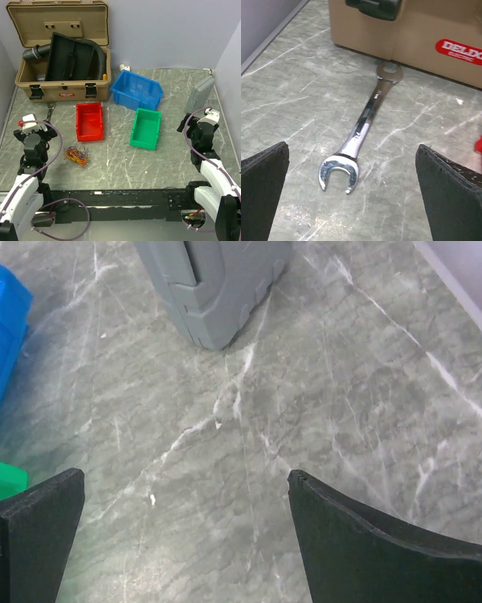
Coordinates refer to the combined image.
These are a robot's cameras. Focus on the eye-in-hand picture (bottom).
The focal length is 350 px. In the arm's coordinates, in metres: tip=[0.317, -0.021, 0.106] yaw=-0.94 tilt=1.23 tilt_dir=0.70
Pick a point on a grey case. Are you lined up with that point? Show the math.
Grey case: pixel (216, 281)
Where the gripper would land if lowered straight down: (220, 508)
Error right in the image ≈ 0.014 m
Error up in the image ≈ 0.124 m
Image right, in the arm's axes = (cos(yaw), sin(yaw)) = (cos(-0.94), sin(-0.94)) = (0.590, -0.808)
Image up, in the arm's axes = (-sin(yaw), cos(yaw)) = (0.808, 0.590)
Move = error right × image right + error up × image up = 0.014 × (0.590, -0.808) + 0.124 × (0.808, 0.590) = (0.108, 0.062) m
Target = tip + move = (0.317, -0.021) + (0.108, 0.062) = (0.425, 0.041) m
Distance to move = √(0.108² + 0.062²) = 0.125 m
Lined up (within 0.02 m)? 0.125 ≥ 0.02, so no
